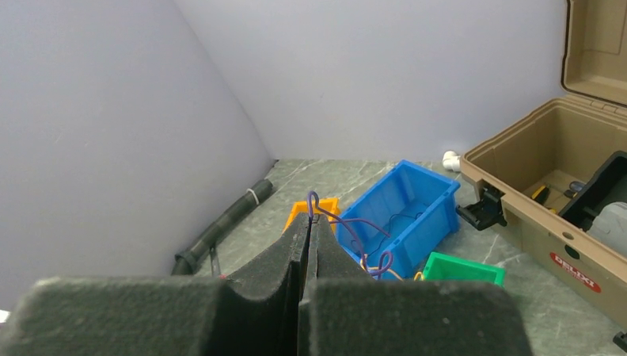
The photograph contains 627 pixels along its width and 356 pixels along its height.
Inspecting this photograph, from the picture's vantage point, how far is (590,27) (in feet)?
1.747

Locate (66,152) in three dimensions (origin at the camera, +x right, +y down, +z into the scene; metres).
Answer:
(-0.533, -0.055, 0.753)

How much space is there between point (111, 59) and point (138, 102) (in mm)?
111

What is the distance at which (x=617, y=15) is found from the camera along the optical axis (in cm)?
49.3

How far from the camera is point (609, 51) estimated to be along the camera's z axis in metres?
0.531

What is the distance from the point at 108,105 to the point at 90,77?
0.068 m

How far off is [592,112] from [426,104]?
12.44 inches

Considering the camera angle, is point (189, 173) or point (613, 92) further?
point (189, 173)

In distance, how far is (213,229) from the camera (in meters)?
0.984

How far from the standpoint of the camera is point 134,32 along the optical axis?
85.2cm

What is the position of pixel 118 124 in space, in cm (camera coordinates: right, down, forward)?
(-46.7, -12.7, 83.3)

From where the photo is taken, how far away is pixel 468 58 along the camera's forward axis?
668mm

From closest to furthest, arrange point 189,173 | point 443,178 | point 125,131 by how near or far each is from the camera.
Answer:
point 443,178, point 125,131, point 189,173

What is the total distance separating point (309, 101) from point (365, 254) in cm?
45.3

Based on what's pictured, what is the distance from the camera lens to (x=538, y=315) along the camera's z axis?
0.529 meters

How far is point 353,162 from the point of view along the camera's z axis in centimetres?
101.9

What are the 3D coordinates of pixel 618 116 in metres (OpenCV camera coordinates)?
(0.484, -0.097, 0.522)

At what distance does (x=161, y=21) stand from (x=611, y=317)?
1111 millimetres

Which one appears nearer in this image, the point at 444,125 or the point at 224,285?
the point at 224,285

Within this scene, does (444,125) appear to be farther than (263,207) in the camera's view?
No

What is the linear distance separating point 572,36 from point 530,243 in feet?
1.146

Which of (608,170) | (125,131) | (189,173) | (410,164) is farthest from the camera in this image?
(189,173)

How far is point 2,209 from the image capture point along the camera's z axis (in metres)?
0.677
